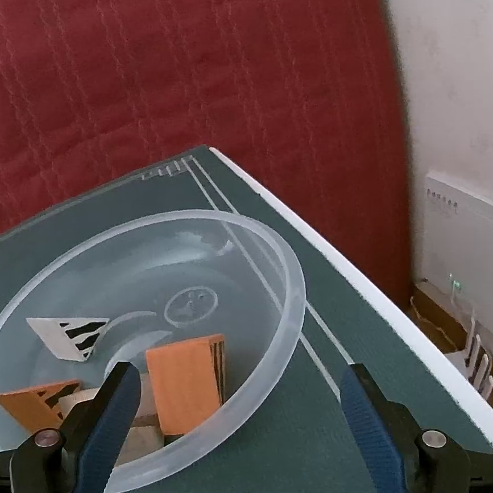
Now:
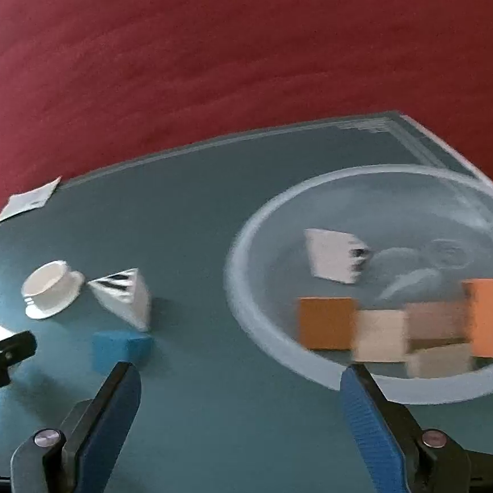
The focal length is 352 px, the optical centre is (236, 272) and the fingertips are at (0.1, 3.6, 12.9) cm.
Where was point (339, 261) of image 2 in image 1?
[63, 343]
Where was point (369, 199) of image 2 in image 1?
[105, 269]
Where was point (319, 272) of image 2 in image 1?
[58, 355]
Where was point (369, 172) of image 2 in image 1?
[109, 236]
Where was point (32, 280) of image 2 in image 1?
out of view
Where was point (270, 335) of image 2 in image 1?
out of view
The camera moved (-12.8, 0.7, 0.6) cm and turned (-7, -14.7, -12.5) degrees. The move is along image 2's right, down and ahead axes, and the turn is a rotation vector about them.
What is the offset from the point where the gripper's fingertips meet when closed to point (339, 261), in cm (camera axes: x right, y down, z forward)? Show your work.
In image 1: (63, 343)
Lens distortion: too large to triangulate
Depth ≈ 22.1 cm
Right of the camera ≈ 6.7 cm
Down from the camera ≈ -0.8 cm
Offset = (right, down, depth) − fingertips = (6.7, -0.8, 22.1) − (0.1, 3.6, 12.9) = (6.6, -4.4, 9.2) cm
If I closed now, would that point be between the fingertips? no
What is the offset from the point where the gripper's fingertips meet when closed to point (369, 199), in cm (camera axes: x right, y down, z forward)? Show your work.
In image 1: (105, 269)
Lens distortion: too large to triangulate
Depth ≈ 28.2 cm
Right of the camera ≈ 11.4 cm
Down from the camera ≈ -6.3 cm
Offset = (right, down, depth) − fingertips = (11.4, -6.3, 28.2) − (0.1, 3.6, 12.9) = (11.3, -9.9, 15.3) cm
If I closed now, would that point be between the fingertips? no
